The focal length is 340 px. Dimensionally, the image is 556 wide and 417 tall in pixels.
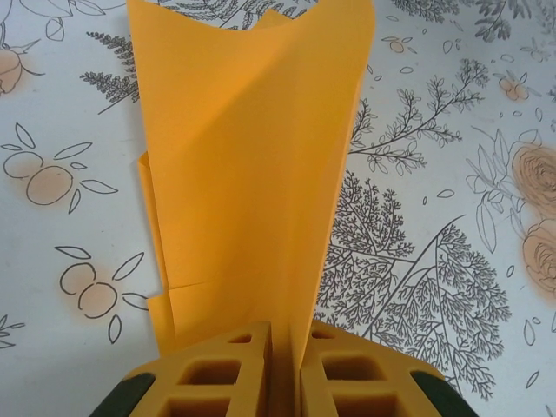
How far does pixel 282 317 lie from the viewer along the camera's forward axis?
0.09 m

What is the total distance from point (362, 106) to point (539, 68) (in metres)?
0.12

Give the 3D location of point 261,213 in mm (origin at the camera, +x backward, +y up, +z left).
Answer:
(-107, -1, 4)

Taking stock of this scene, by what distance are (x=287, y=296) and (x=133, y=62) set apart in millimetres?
98

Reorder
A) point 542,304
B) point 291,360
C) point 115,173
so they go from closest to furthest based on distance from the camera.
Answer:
point 291,360 < point 115,173 < point 542,304

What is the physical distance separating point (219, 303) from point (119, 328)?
0.088 ft

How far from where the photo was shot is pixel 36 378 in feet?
0.27

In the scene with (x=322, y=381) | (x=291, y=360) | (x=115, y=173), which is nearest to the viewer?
(x=322, y=381)

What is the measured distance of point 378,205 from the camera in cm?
12.5

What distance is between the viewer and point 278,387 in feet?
0.26

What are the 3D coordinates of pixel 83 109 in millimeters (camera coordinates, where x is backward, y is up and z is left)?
(-110, 32, 62)

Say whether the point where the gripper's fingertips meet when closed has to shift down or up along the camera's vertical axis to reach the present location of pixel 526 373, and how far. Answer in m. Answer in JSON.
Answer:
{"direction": "down", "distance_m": 0.021}

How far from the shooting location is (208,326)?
0.311 ft

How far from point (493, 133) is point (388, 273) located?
0.09m

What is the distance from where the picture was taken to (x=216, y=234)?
4.07 inches

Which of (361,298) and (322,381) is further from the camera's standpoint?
(361,298)

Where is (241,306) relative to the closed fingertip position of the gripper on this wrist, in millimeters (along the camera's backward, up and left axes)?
(-5, 7, 11)

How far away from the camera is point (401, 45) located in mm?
164

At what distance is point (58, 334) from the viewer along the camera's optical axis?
8.6 centimetres

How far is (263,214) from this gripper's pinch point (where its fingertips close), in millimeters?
36

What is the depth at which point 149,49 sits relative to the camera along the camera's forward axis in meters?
0.12

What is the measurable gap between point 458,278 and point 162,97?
0.12 metres

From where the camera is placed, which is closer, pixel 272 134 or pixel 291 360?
pixel 291 360

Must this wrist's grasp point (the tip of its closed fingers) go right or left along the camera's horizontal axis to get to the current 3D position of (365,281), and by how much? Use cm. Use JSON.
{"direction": "right", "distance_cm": 2.8}

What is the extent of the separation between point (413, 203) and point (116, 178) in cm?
10.5

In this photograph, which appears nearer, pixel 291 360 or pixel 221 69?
pixel 291 360

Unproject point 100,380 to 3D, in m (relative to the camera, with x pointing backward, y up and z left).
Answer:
(-0.084, -0.043, 0.043)
